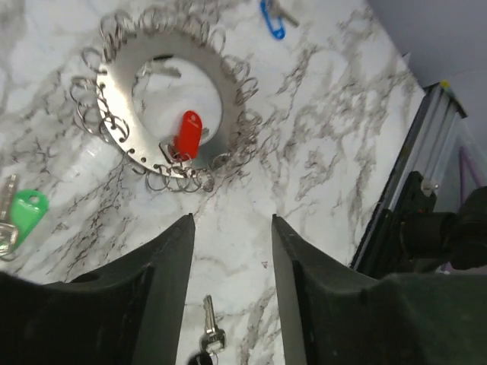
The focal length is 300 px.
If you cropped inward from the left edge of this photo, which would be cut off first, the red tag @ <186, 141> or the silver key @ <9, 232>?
The silver key.
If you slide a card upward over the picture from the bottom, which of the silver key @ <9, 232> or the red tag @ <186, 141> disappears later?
The red tag.
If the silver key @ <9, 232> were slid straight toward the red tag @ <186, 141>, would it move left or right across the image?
Right.
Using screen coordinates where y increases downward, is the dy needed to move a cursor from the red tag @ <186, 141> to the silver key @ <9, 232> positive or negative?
Positive.
